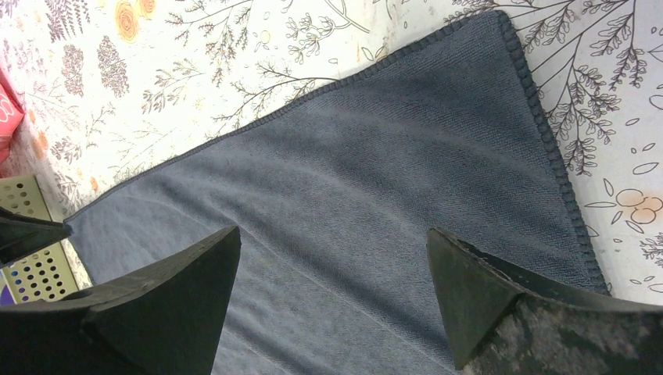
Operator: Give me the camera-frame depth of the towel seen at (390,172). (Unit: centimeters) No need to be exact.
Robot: 21
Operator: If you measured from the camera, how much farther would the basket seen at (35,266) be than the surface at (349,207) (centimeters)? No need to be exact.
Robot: 33
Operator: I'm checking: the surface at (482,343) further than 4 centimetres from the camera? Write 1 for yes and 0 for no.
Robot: 1
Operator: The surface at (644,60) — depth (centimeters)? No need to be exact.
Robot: 14
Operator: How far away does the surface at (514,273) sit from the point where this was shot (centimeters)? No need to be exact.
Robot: 9
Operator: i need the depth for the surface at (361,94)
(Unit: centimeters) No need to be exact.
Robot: 21
